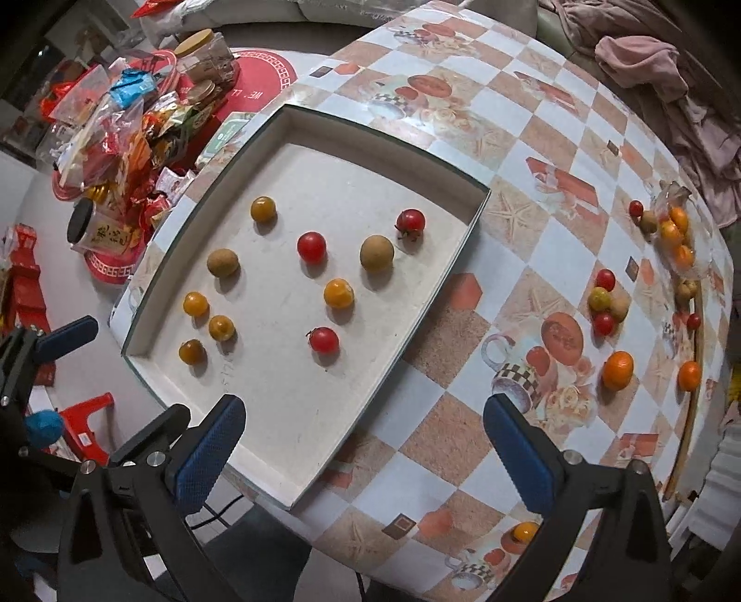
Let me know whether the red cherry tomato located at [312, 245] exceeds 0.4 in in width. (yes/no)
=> Yes
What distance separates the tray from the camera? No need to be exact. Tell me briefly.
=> Its depth is about 9 in.
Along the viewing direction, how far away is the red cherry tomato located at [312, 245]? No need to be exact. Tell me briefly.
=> Around 8 in.
